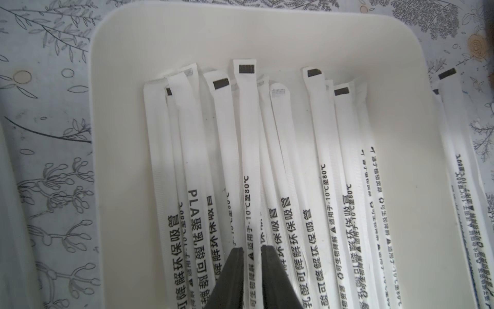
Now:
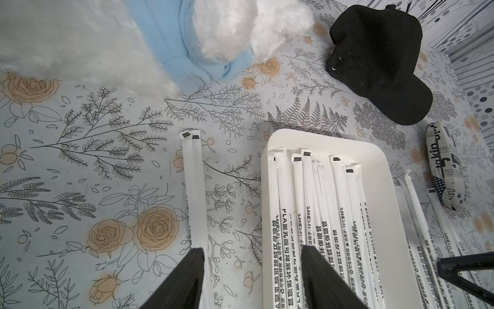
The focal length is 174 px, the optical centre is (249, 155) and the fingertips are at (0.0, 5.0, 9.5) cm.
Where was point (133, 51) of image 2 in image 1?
out of view
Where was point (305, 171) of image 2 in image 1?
[241, 107]
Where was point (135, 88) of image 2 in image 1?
out of view
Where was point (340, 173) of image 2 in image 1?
[321, 99]
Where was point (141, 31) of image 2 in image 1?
out of view
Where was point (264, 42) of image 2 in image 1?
out of view
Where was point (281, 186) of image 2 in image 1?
[185, 146]
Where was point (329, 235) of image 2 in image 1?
[295, 222]
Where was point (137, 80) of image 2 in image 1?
out of view
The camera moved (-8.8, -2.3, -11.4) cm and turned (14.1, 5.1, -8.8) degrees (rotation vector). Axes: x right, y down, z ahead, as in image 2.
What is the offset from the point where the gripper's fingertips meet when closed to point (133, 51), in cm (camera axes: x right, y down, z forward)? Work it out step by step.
In image 1: out of view, so can't triangulate
Estimated depth ≈ 13.2 cm
Right of the camera ≈ -8.9 cm
Down from the camera ≈ -7.4 cm
From the fingertips = (right, down, depth) - fingertips = (-8.9, -7.4, 13.2) - (0.0, 5.0, 9.5) = (-8.9, -12.4, 3.7) cm
Between the fingers? no
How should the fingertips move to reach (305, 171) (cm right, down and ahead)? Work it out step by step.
In image 1: (241, 107)
Lens distortion: small
Without the rotation = (241, 107) rotated by (-14.1, -5.1, 8.8) degrees = (230, 149)
Parallax in x = 230 - 305 = -75 px
Pixels from centre = 230 - 249 = -19 px
Depth = (focal length × move right - pixels from centre × move ahead) / parallax = (174 × (-8.8) - (-19) × (-11.4)) / (-75) = (-1531.2 - 216.6) / (-75) = -1747.8 / (-75) = 23.3 cm
Right of the camera ≈ 7.4 cm
Down from the camera ≈ 2.0 cm
From the fingertips = (right, down, depth) - fingertips = (7.4, 2.0, 23.3) - (0.0, 5.0, 9.5) = (7.4, -3.0, 13.8) cm
Between the fingers? no
